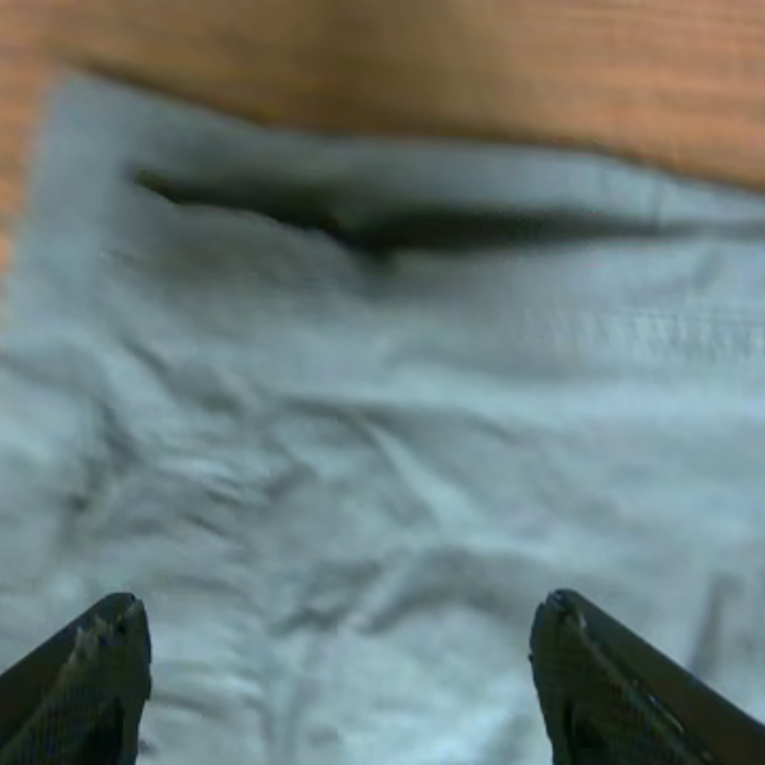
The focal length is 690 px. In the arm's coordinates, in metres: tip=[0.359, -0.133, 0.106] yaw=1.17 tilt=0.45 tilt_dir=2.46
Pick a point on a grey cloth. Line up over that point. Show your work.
Grey cloth: pixel (415, 381)
Going straight down, the gripper lands at: (287, 486)
Offset right in the image ~ 0.040 m
Offset up in the image ~ 0.032 m
Image right, in the arm's axes = (cos(yaw), sin(yaw)) = (cos(1.17), sin(1.17)) = (0.390, 0.921)
Image up, in the arm's axes = (-sin(yaw), cos(yaw)) = (-0.921, 0.390)
Move = offset right * image right + offset up * image up = 0.040 * (0.390, 0.921) + 0.032 * (-0.921, 0.390) = (-0.014, 0.049) m
Target = tip + move = (0.359, -0.133) + (-0.014, 0.049) = (0.345, -0.084) m
Length of the move = sqrt((-0.014)**2 + 0.049**2) = 0.051 m
Lined up to begin with (within 0.02 m)? 0.051 >= 0.02, so no
